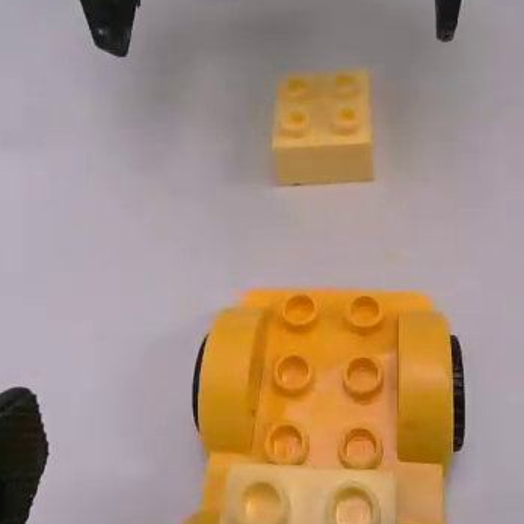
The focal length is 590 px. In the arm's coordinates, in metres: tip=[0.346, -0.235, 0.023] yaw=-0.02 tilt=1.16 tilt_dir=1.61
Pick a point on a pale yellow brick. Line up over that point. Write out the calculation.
Pale yellow brick: pixel (305, 520)
Where the gripper would land: (345, 459)
Offset right in the image: about -0.008 m
Offset up in the image: about -0.010 m
Image right, in the arm's axes = (cos(yaw), sin(yaw)) = (cos(-0.02), sin(-0.02)) = (1.000, -0.020)
Image up, in the arm's axes = (-sin(yaw), cos(yaw)) = (0.020, 1.000)
Move = offset right * image right + offset up * image up = -0.008 * (1.000, -0.020) + (-0.010) * (0.020, 1.000) = (-0.008, -0.010) m
Target = tip + move = (0.346, -0.235) + (-0.008, -0.010) = (0.338, -0.245) m
Length of the move = sqrt((-0.008)^2 + (-0.010)^2) = 0.013 m
Lined up before the move (within 0.02 m)? 0.013 < 0.02, so yes
